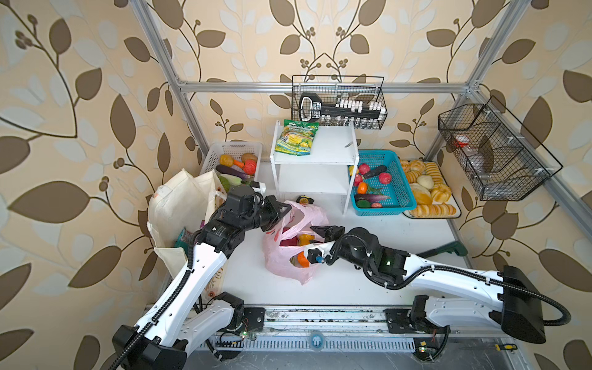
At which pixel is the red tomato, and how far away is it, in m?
(250, 166), 1.091 m
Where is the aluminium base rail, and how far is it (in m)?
(284, 329), 0.739 m
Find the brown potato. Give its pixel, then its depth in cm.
(225, 160), 113.9 cm
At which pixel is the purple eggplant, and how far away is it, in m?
(222, 169), 1.136 m
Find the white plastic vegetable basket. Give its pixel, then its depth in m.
(211, 161), 1.115 m
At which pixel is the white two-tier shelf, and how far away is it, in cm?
(323, 172), 96.2 cm
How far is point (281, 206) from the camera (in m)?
0.70
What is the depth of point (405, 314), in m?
0.76
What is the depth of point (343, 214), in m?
1.00
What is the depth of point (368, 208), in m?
0.99
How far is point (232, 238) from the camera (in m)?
0.51
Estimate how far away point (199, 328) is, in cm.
51.7
